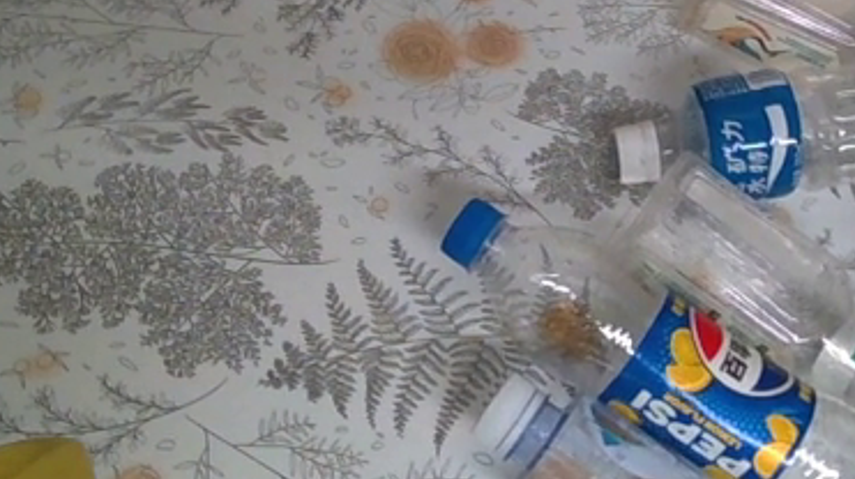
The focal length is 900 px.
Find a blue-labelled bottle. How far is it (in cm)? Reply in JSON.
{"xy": [782, 134], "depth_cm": 43.5}
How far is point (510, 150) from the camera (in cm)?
47.0
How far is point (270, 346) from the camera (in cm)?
39.8
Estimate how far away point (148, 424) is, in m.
0.373
